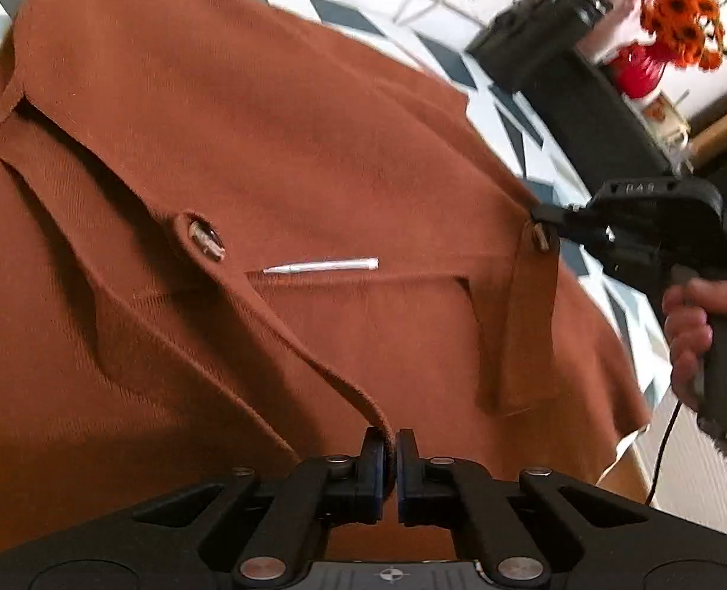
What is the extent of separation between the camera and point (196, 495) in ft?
0.273

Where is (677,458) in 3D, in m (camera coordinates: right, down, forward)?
(1.349, 0.674, 1.448)

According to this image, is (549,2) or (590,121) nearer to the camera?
(549,2)

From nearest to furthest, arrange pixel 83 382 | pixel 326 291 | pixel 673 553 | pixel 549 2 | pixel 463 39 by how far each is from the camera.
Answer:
1. pixel 673 553
2. pixel 83 382
3. pixel 326 291
4. pixel 549 2
5. pixel 463 39

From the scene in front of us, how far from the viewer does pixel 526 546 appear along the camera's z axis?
0.198 ft

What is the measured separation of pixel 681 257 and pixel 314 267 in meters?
0.230

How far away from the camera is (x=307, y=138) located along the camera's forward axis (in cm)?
24.4

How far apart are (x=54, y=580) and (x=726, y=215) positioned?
320 millimetres

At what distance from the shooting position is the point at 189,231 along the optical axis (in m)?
0.169

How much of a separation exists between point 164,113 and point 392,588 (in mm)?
240

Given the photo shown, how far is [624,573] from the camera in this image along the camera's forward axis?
4.8 cm

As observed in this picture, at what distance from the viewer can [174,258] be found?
0.176m

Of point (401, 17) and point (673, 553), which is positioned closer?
point (673, 553)

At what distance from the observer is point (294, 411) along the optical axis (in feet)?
0.582

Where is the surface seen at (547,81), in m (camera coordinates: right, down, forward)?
(0.320, -0.394, 0.680)

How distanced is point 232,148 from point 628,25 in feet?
2.925

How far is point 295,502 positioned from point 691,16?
0.860m

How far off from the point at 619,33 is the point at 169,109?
89.1 cm

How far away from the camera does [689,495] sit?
4.544 feet

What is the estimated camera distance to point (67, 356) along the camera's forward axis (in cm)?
13.1

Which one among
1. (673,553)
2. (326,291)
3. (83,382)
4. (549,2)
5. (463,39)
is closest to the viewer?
(673,553)

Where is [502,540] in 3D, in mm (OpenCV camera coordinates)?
(23, 41, 63)

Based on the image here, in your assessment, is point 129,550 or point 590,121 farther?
point 590,121
